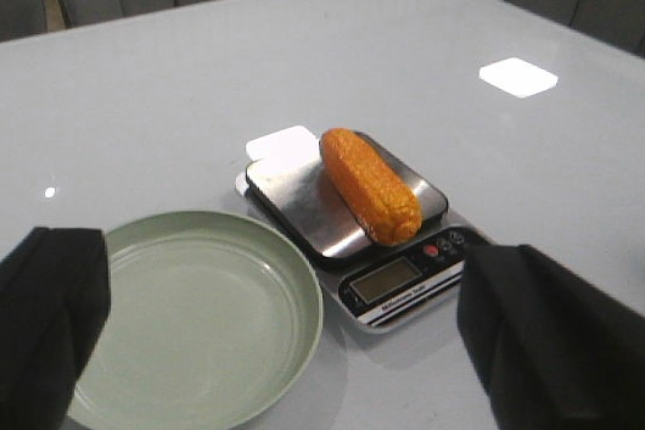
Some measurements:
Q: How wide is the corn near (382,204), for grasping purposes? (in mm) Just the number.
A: 44
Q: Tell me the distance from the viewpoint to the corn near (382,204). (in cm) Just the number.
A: 43.9
